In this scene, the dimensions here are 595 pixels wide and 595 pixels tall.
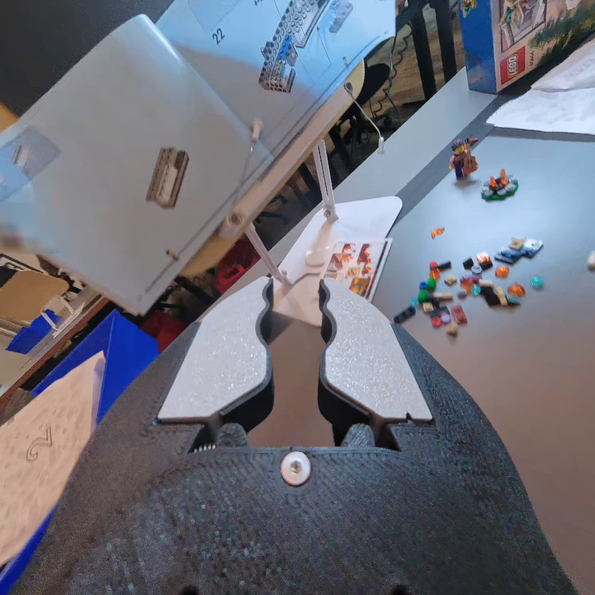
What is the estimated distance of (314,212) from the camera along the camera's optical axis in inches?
19.00

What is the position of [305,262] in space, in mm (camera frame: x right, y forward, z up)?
(13, 386, 55)

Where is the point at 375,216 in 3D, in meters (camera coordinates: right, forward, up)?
(0.114, 0.366, 0.119)

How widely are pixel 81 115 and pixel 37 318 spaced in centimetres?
212.2

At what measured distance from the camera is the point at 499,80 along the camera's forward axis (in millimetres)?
366

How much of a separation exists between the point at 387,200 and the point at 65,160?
0.359 meters

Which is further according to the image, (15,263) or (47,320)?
(47,320)

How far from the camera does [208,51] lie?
8.28 inches

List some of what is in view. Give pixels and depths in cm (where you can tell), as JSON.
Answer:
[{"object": "white stand", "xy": [325, 225], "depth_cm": 41.5}, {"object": "minifigure", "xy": [463, 159], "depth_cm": 30.2}, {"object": "small campfire build", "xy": [499, 188], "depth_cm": 27.1}, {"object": "table", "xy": [482, 402]}]

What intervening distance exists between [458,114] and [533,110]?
0.125 meters

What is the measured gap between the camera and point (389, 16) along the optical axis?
263 millimetres

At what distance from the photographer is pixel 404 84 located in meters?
2.425

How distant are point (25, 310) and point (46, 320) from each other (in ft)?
0.721

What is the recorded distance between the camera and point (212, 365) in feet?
0.251

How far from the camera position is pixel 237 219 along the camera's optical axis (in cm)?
22.6

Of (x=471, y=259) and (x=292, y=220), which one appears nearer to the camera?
(x=471, y=259)

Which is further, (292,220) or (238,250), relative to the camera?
(292,220)

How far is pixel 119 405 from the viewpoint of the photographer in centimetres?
6.5
